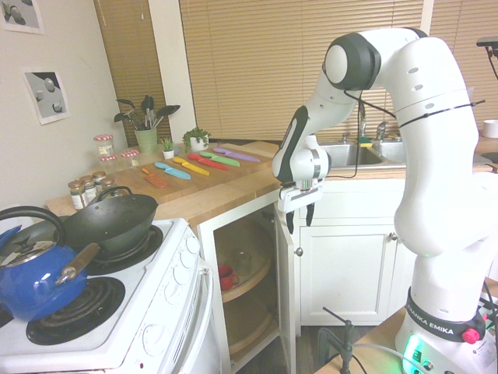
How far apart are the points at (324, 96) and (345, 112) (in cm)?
6.6
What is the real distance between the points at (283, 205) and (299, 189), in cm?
7.9
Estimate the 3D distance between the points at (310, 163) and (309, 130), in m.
0.136
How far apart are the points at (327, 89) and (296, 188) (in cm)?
39.8
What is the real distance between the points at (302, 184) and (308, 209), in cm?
14.6
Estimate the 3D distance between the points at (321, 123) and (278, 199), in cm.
34.3
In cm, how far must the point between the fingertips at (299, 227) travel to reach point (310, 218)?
5.0
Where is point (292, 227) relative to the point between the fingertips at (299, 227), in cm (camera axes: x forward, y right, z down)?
-4.3, -3.5, -0.6
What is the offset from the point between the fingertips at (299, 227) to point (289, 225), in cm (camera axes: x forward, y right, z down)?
-3.2, -4.5, -1.0
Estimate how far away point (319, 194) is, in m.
1.119
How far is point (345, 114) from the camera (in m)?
0.755
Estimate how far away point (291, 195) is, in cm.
103.6
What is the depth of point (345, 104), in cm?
72.7
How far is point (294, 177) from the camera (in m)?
0.912
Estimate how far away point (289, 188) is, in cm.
103.6
